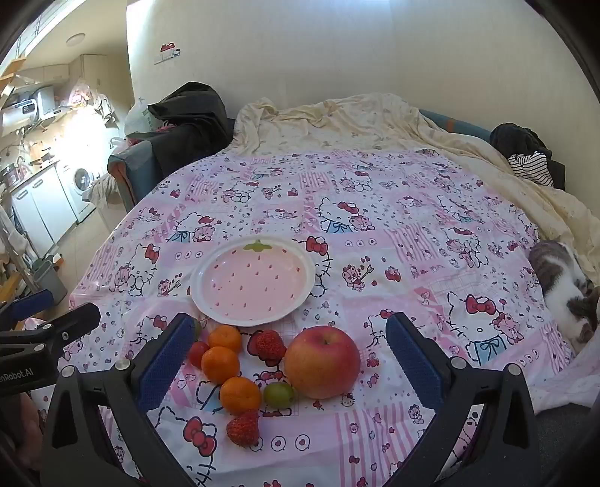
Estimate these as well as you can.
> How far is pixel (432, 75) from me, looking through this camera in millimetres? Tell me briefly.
Approximately 946 mm.
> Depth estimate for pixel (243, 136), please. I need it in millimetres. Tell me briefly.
About 1213 mm.
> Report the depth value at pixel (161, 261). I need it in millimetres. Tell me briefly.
Estimated at 396 mm.
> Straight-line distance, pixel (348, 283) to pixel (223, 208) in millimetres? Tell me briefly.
approx 366 mm
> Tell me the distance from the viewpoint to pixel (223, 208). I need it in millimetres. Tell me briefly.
Its depth is about 557 mm.
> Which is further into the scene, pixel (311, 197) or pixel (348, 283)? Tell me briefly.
The more distant is pixel (311, 197).
